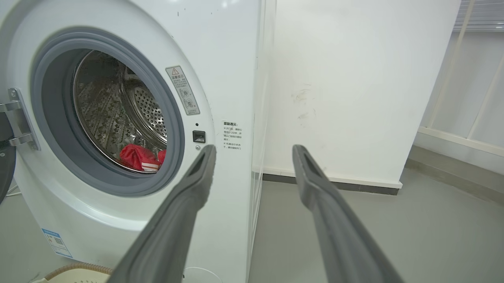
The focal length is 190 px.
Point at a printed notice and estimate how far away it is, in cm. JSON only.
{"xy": [233, 140], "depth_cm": 32.1}
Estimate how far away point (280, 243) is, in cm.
70.5
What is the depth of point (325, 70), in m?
0.816
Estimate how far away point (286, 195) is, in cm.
95.2
